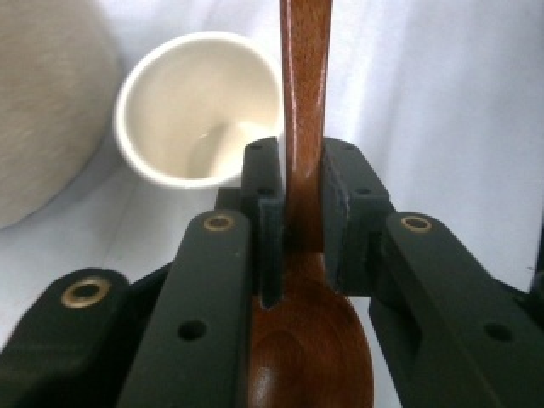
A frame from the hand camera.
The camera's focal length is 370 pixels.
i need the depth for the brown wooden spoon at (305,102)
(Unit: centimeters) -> roughly 10.1 centimeters
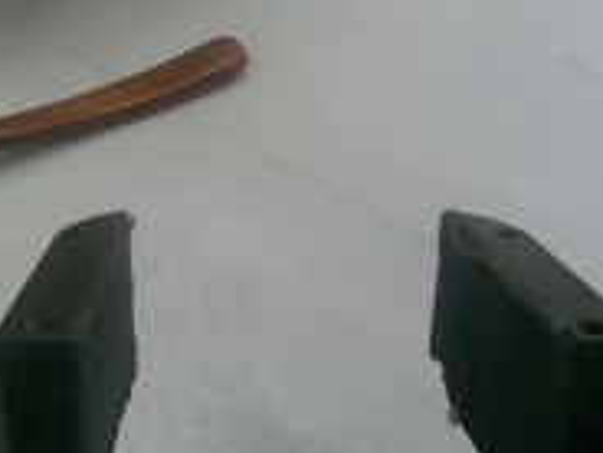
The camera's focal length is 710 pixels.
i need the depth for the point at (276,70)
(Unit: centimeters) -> roughly 22.3 centimeters
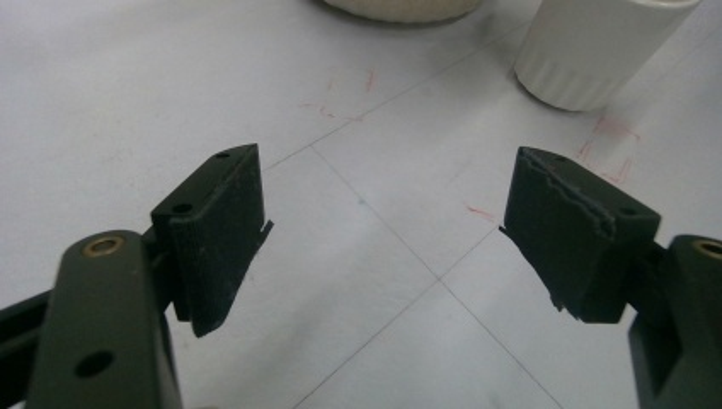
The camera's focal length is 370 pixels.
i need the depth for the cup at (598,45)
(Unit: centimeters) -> roughly 17.8 centimeters
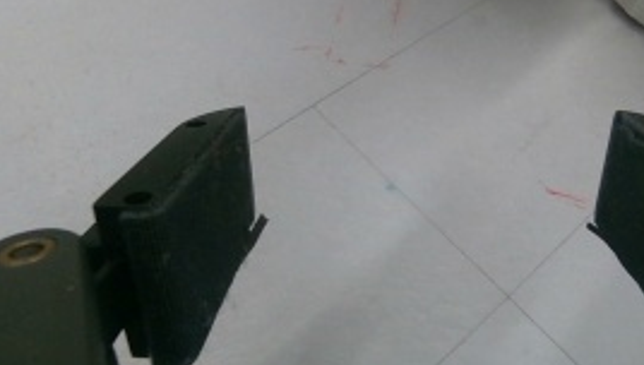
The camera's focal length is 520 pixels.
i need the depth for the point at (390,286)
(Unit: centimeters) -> roughly 15.0 centimeters
